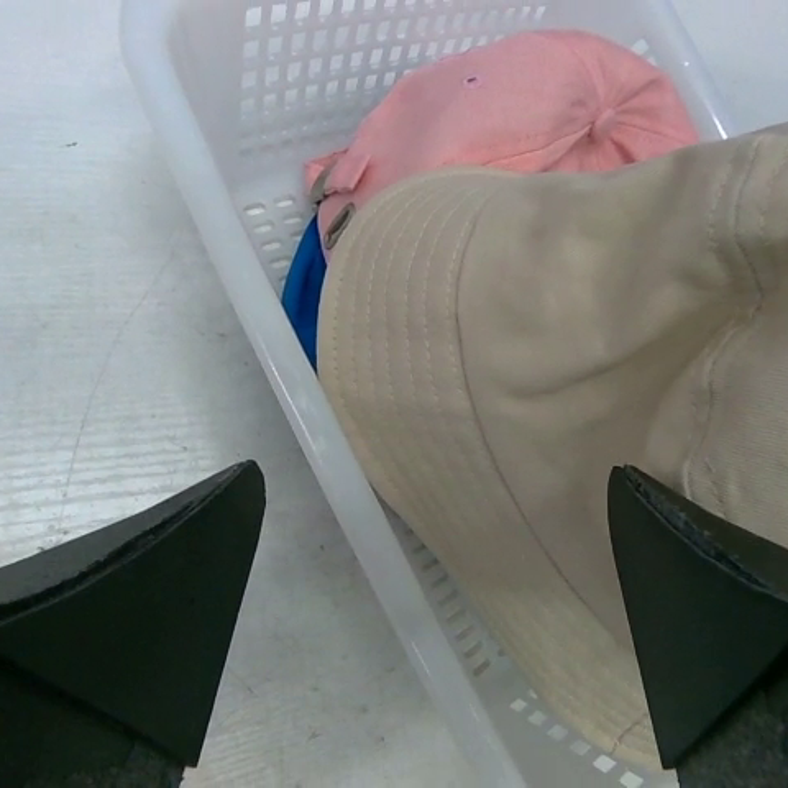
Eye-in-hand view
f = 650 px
Query: Which edge of the image, right or left, is the gripper closer to than the beige hat is?
A: left
B: right
Result: A: left
Query: When the beige hat is dragged toward the photo's centre, which side of it trails, right or left?
A: right
B: left
Result: A: right
Query: A graduated filter darkens the photo progressively toward its bottom edge. Which of the beige hat or the pink cap near [549, 99] gets darkened more?
A: the pink cap
B: the beige hat
Result: B: the beige hat
Query: To back away from the pink cap near [549, 99], should the gripper move toward the right or left side of the image?
A: right
B: left
Result: B: left
